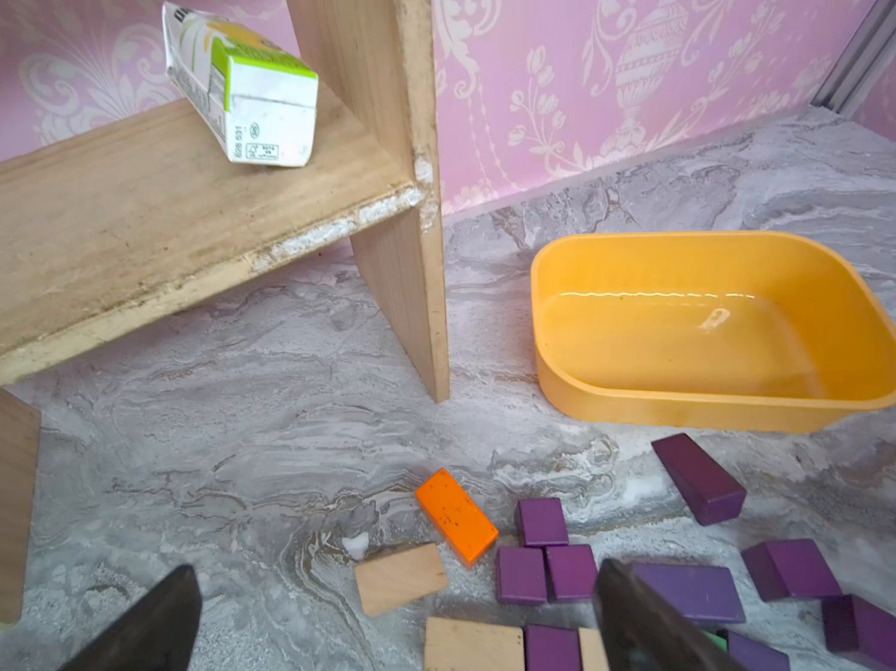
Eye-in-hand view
Q: How far ahead along the tool axis is the orange block from the TCP?
A: 0.149 m
Q: How far is it, along the gripper's heading, from the fingertips to the purple brick @ 711,491?
A: 0.149 m
Q: How far does the hand need to go straight ahead to be even with the yellow bin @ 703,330?
A: 0.281 m
Q: left or right for the purple brick @ 711,491
A: right
Q: How far must the fingertips go to be at the purple bar @ 787,566?
A: 0.298 m
